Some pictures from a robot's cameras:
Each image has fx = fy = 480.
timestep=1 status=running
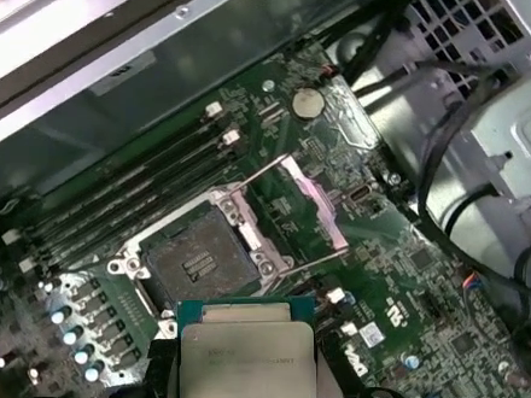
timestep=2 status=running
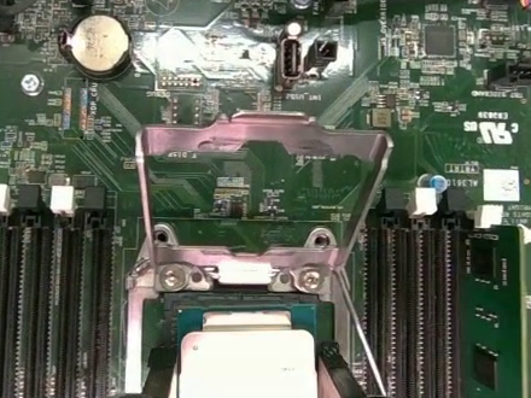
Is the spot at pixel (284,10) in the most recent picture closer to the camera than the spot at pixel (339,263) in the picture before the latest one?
Yes
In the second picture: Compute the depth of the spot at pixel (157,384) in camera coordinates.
~12.5 cm
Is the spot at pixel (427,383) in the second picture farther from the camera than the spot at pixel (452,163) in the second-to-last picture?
No
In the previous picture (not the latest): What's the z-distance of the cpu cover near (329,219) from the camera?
~31.2 cm
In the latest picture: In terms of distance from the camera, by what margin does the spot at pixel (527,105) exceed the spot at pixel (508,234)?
~3.3 cm
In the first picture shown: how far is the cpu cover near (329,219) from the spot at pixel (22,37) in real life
~24.4 cm
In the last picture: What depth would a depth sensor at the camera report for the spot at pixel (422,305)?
~17.2 cm
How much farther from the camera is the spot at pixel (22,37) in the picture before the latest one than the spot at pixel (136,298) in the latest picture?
15.2 cm
